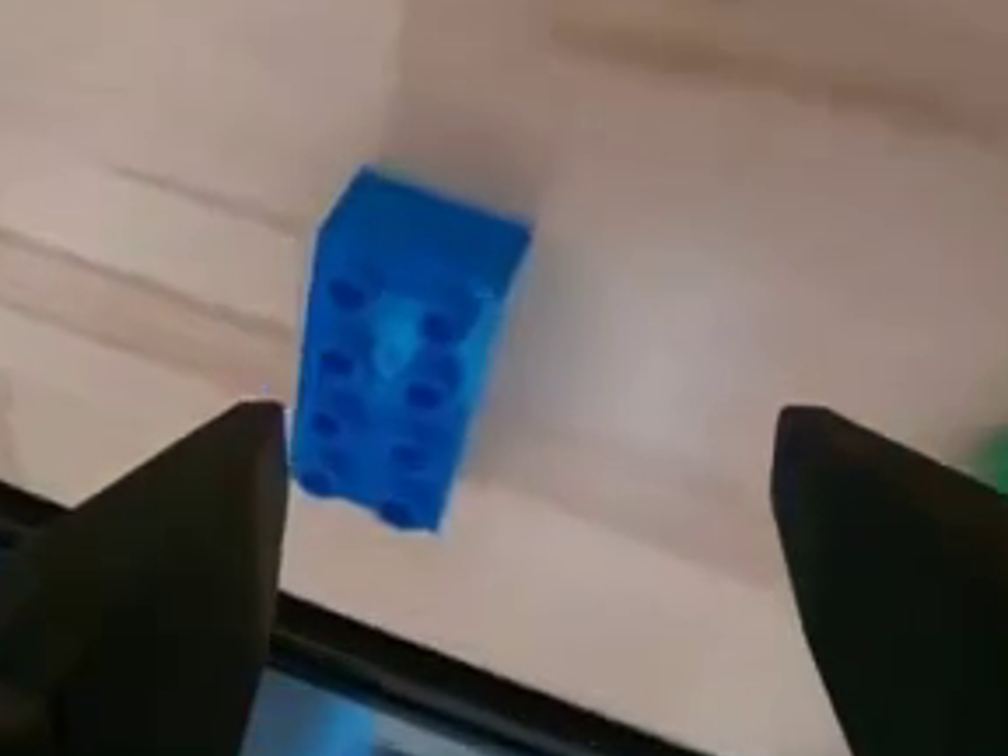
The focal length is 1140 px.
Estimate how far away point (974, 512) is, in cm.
7.9
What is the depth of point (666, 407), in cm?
19.5
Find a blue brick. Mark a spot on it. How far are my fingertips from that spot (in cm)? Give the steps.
Where the fingertips would meet: pixel (542, 437), depth ≈ 10.9 cm
Blue brick: pixel (418, 257), depth ≈ 17.8 cm
Forward = object depth - fingertip depth = 17.8 - 10.9 = 6.9 cm
Right of the fingertips ≈ -1.3 cm
Down from the fingertips ≈ -1.7 cm
Straight-line distance = sqrt(forward^2 + right^2 + down^2) = sqrt(6.9^2 + (-1.3)^2 + (-1.7)^2) = 7.2 cm
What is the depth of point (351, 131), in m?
0.19
